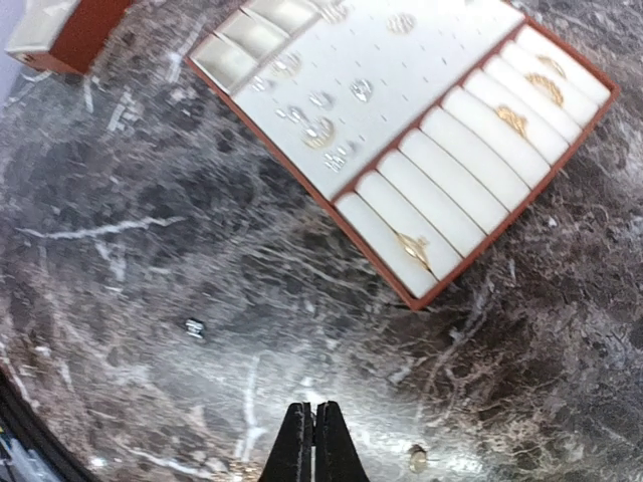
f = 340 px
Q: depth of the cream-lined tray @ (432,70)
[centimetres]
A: ~15 centimetres
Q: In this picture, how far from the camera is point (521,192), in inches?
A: ~5 inches
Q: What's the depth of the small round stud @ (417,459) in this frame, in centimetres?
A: ~14 centimetres
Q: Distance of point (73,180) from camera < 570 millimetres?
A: yes
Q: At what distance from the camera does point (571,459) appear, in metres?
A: ~0.12 metres
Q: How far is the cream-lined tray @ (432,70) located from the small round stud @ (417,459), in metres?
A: ~0.19 metres
